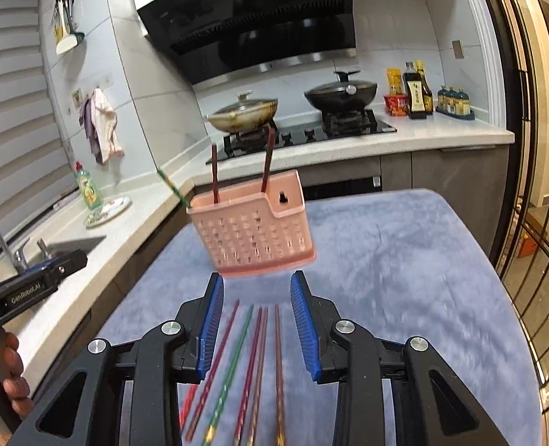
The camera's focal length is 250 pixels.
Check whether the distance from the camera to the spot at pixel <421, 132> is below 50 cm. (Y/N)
N

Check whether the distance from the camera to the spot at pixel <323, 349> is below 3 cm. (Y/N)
N

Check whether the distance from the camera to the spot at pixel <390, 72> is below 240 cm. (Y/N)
Y

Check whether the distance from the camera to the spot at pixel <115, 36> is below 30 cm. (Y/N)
N

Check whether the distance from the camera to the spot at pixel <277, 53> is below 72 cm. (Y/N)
N

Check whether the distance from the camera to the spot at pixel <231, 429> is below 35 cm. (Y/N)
Y

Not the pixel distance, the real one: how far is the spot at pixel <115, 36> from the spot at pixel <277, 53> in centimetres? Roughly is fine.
76

